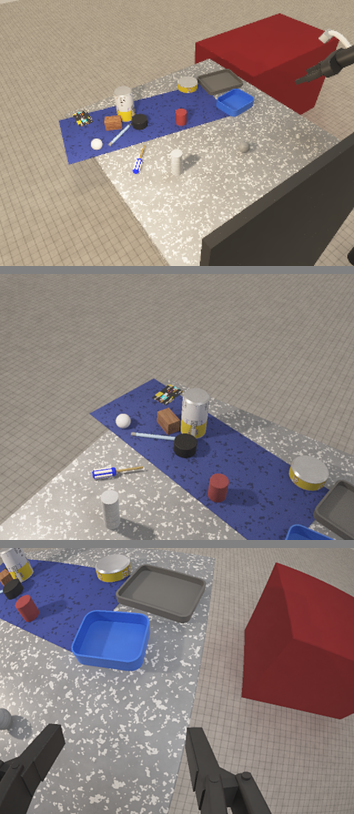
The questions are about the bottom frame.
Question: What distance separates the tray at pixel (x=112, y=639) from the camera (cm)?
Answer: 36.9 centimetres

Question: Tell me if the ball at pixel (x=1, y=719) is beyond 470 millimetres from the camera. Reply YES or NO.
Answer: NO

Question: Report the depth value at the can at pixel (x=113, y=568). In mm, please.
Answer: 417 millimetres

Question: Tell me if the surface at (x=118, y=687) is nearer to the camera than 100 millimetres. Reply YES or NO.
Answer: NO

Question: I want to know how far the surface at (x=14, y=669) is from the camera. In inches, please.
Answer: 13.2 inches

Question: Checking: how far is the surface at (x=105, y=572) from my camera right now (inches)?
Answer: 16.3 inches

